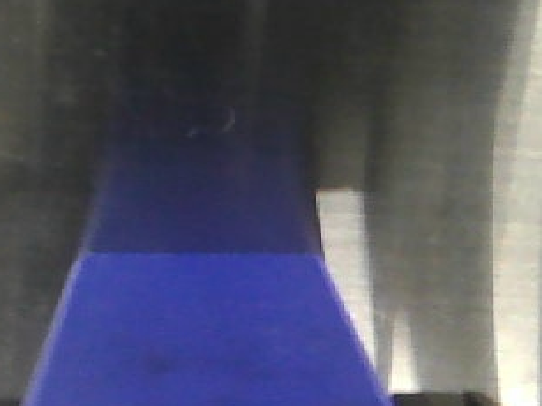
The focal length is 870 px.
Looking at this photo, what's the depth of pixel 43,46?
~138 millimetres.
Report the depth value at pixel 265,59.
~142 millimetres.
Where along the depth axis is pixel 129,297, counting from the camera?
~121 millimetres.
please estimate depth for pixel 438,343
~156 millimetres.
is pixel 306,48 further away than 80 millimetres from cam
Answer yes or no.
Yes.
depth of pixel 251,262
~137 millimetres.
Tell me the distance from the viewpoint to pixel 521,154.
~150 millimetres.
